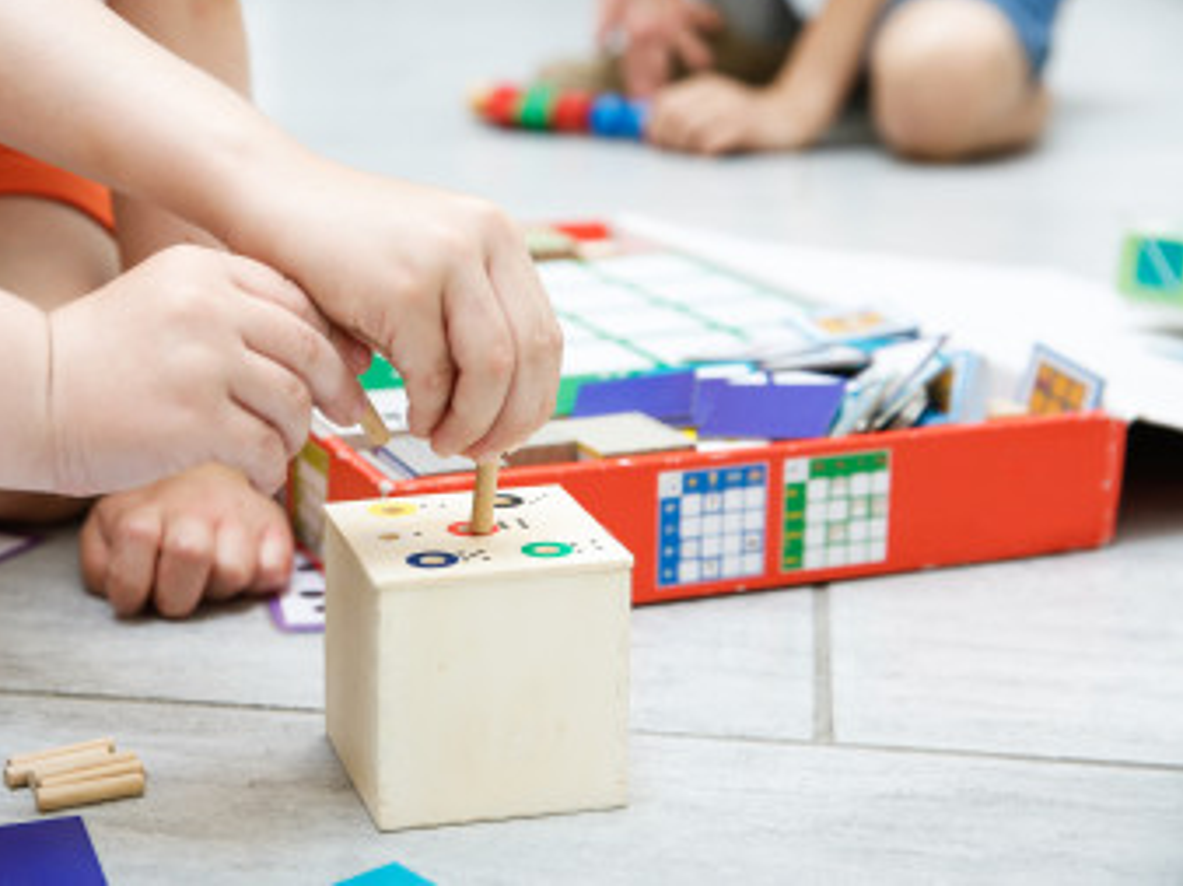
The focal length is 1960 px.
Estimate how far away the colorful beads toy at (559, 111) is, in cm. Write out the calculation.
Endpoints: (471, 102), (646, 119)
Physical span ≈ 18.2 cm
Span in pixels = √((646 − 471)² + (119 − 102)²) = 176 px
Distance from the camera = focal length × physical span / span in pixels = 1960 × 18.2 / 176 = 202.7 cm
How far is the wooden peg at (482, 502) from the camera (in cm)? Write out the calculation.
Endpoints: (487, 459), (481, 536)
Physical span ≈ 2.7 cm
Span in pixels = √((487 − 481)² + (536 − 459)²) = 77 px
Distance from the camera = focal length × physical span / span in pixels = 1960 × 2.7 / 77 = 68.7 cm
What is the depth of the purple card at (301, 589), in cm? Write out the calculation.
Endpoints: (297, 553), (297, 634)
Physical span ≈ 3.6 cm
Span in pixels = 634 − 553 = 81 px
Distance from the camera = focal length × physical span / span in pixels = 1960 × 3.6 / 81 = 87.1 cm
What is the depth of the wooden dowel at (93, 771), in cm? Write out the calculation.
Endpoints: (32, 776), (142, 762)
Physical span ≈ 4.0 cm
Span in pixels = √((142 − 32)² + (776 − 762)²) = 111 px
Distance from the camera = focal length × physical span / span in pixels = 1960 × 4.0 / 111 = 70.6 cm
